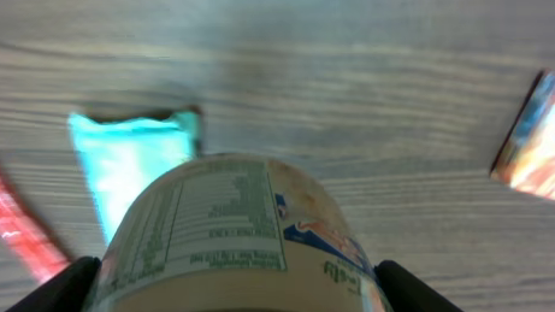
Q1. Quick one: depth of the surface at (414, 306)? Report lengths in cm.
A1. About 7.5 cm

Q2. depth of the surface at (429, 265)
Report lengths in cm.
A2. About 30.1 cm

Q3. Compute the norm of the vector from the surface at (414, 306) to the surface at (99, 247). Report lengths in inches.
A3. About 10.5 in

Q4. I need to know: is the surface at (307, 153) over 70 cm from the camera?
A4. No

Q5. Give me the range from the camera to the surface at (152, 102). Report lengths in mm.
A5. About 252 mm

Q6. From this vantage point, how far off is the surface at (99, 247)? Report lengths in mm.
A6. About 284 mm

